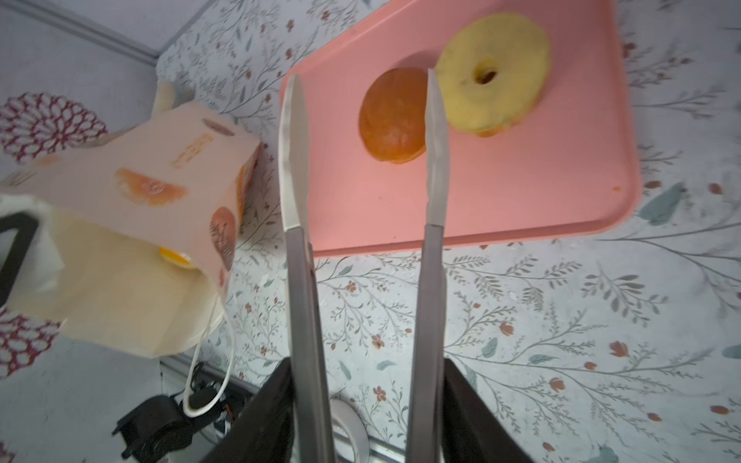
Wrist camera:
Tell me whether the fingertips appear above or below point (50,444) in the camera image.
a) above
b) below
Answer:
a
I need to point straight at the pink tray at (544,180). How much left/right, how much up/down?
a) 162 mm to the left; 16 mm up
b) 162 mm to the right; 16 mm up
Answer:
b
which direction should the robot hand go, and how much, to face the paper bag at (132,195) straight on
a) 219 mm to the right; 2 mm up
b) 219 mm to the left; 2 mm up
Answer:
b
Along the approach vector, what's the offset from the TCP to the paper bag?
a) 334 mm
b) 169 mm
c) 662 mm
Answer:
b
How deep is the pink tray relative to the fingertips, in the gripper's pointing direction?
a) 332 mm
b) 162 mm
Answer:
b
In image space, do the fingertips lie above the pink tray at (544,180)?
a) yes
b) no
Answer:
b
